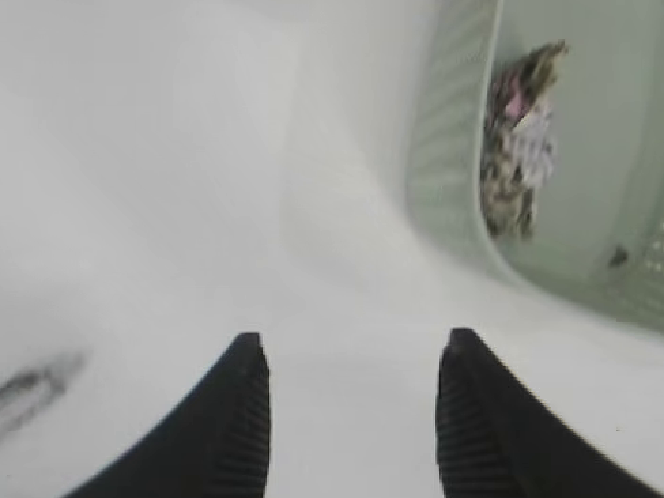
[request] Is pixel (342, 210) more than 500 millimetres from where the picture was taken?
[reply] Nope
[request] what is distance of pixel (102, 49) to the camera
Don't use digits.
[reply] Two hundred fifty-seven millimetres
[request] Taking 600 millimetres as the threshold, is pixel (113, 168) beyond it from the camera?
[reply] Nope
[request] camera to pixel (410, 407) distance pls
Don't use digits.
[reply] Two hundred ninety-three millimetres
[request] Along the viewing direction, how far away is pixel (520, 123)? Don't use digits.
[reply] Two hundred seventy-two millimetres
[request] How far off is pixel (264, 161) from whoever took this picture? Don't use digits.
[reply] Two hundred seventy-three millimetres
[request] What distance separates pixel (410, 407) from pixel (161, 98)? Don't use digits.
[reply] One hundred sixty-six millimetres
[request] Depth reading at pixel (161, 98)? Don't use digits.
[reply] Two hundred sixty-three millimetres
